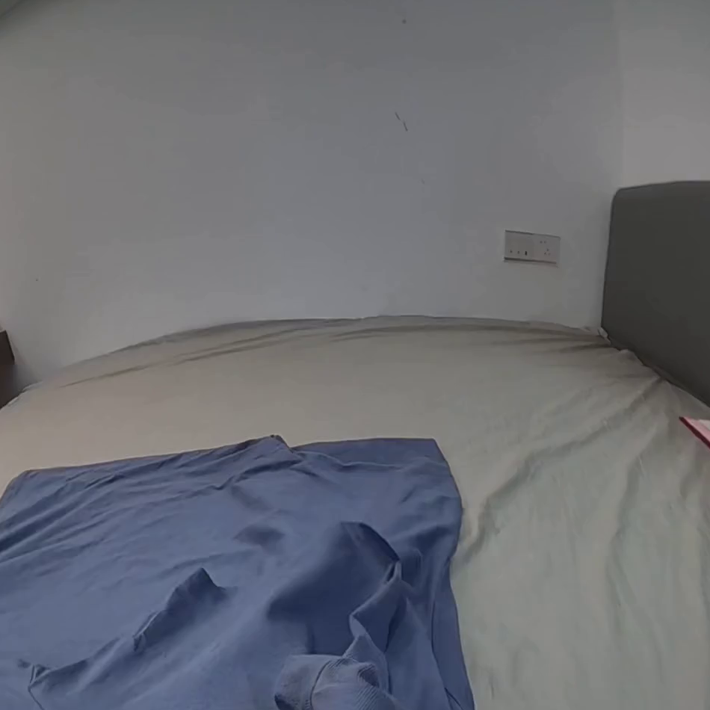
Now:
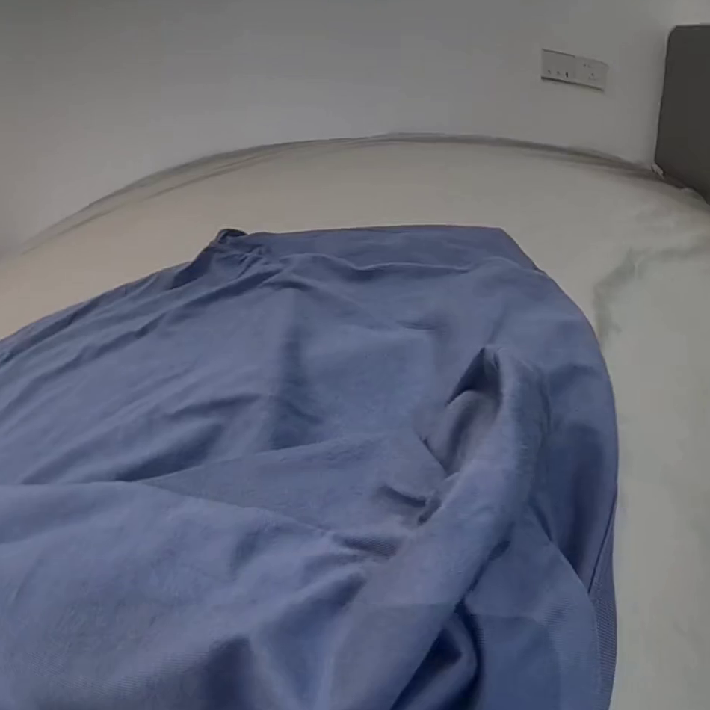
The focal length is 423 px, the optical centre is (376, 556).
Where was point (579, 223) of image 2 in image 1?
[501, 430]
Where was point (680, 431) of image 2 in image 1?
[515, 598]
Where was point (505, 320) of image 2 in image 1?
[419, 536]
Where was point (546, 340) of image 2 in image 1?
[439, 550]
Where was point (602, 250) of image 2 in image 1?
[509, 458]
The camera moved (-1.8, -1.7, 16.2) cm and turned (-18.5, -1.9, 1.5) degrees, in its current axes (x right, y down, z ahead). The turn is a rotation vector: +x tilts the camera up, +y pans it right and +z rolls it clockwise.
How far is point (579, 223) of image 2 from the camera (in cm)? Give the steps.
Match in image 1: (501, 430)
Lens distortion: too large to triangulate
Depth ≈ 30.0 cm
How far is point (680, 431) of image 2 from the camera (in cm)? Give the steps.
Match in image 1: (515, 598)
Lens distortion: too large to triangulate
Depth ≈ 15.8 cm
